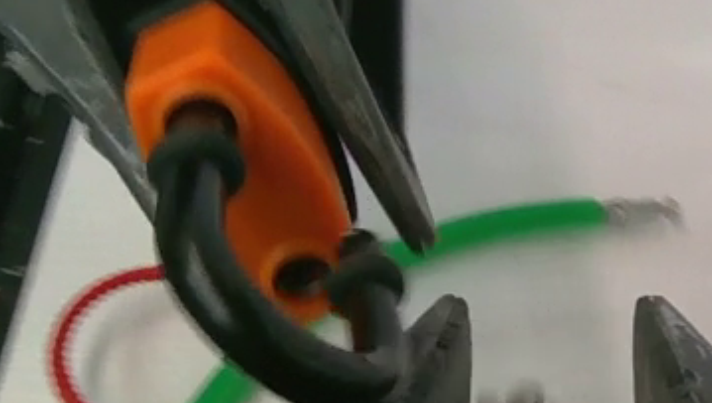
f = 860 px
How far is point [681, 267] from me, looking through this camera?
About 32.6 centimetres.
How far is point [607, 40] from me, looking through this camera?
About 42.1 centimetres.
Point [143, 187] is how far from the camera?
About 14.2 centimetres.
